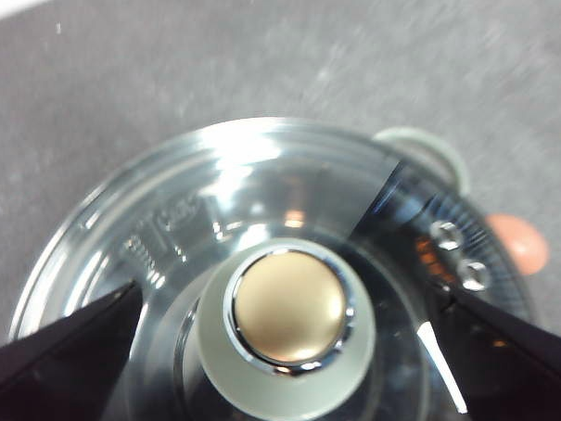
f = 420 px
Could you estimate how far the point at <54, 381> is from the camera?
~8.9cm.
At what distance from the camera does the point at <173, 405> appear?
~26.6cm.
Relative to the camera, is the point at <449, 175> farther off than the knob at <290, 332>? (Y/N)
Y.
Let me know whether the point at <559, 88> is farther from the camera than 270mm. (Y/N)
Y.
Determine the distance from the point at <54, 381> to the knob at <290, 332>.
~7.5cm.
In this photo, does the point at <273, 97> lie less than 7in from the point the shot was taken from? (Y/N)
N.
